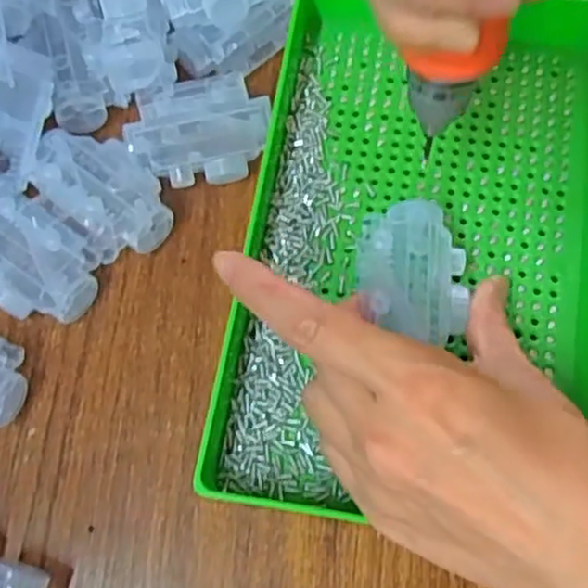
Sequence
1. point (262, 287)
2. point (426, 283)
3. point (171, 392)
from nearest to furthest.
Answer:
point (262, 287) < point (426, 283) < point (171, 392)

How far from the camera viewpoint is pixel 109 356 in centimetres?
31.9

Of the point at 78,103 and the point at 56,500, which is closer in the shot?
the point at 56,500

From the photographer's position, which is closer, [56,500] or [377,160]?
[56,500]

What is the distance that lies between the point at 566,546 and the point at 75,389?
0.692 ft

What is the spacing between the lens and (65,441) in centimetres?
30.5

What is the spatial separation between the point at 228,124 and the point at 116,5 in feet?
0.232

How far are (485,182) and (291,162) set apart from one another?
90 mm

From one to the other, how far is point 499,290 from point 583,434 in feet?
0.262

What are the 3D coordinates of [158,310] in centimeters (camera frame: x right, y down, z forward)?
(-6.3, 0.8, 32.6)

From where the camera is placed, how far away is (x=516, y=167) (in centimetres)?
32.9

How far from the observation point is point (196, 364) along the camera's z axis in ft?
1.039

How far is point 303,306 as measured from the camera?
23.1 cm

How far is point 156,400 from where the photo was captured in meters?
0.311

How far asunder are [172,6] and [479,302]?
0.193m

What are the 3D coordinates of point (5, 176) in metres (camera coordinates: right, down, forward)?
(-0.131, -0.053, 0.323)

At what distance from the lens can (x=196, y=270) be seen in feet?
1.091

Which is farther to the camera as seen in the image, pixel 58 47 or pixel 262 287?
pixel 58 47

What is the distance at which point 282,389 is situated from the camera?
295mm

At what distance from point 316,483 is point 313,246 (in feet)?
0.342

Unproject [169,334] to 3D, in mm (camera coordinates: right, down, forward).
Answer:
(-57, 19, 322)

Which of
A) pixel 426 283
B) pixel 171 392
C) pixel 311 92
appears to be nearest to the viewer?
pixel 426 283

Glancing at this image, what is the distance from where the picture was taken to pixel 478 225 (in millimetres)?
320
